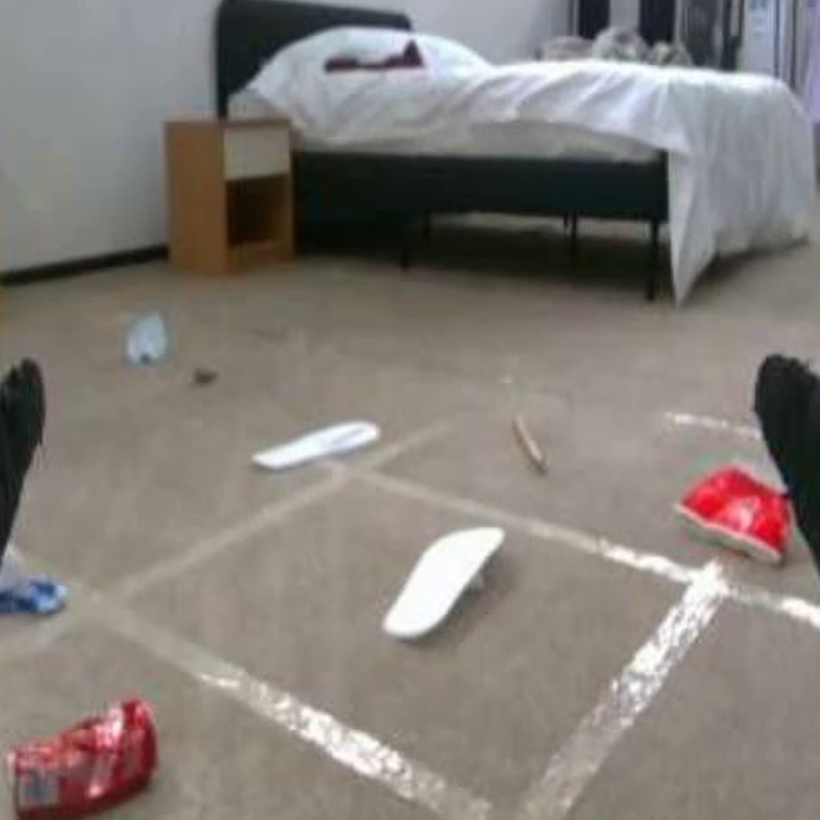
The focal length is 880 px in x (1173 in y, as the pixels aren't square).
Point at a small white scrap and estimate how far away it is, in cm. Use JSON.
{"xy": [335, 439], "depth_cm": 162.8}
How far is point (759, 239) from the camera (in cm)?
335.7
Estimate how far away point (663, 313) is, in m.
2.559
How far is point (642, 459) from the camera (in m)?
1.542
